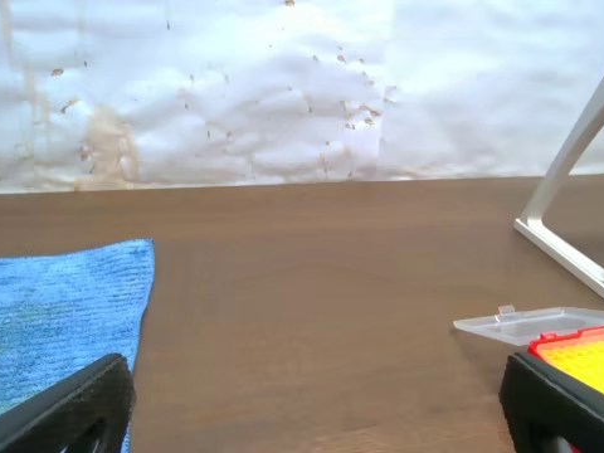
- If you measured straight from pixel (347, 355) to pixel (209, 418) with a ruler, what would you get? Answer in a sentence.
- The real-world distance between pixel (347, 355) and pixel (209, 418) is approximately 5in.
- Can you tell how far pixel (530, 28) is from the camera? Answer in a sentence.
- Pixel (530, 28) lies at roughly 24in from the camera.
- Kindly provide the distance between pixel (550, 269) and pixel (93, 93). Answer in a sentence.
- The actual distance between pixel (550, 269) and pixel (93, 93) is close to 24in.
